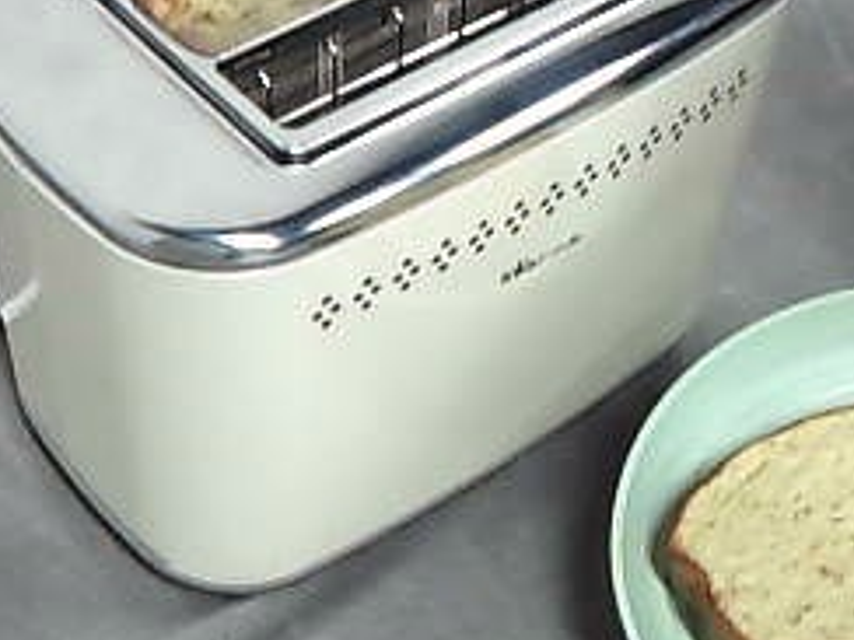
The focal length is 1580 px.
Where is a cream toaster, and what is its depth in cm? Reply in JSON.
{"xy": [316, 267], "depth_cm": 41.4}
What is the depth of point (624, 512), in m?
0.51
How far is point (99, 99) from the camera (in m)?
0.43
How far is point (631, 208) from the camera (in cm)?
49.0
